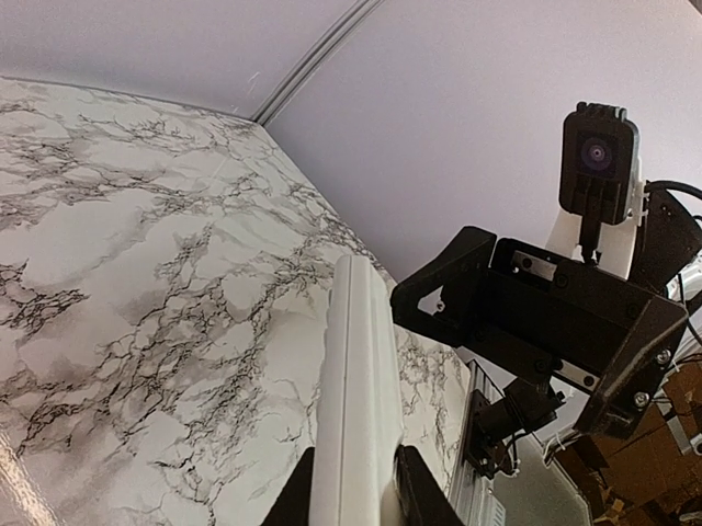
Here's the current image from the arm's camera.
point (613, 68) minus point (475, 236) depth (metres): 0.352
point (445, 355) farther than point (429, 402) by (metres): 0.162
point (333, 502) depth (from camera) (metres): 0.061
